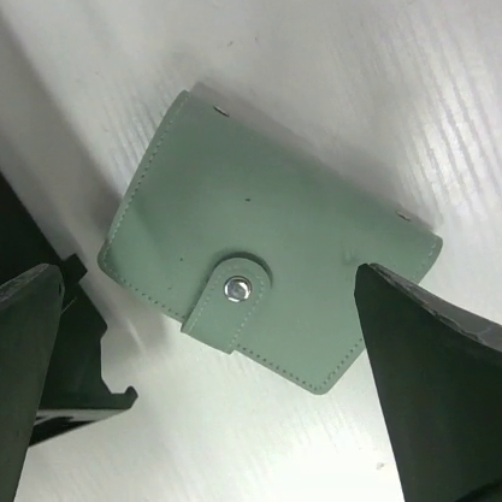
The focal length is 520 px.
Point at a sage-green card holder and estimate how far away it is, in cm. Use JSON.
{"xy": [244, 234], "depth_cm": 19.0}
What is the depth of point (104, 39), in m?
0.19
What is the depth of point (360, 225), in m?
0.18
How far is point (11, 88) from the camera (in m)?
0.20
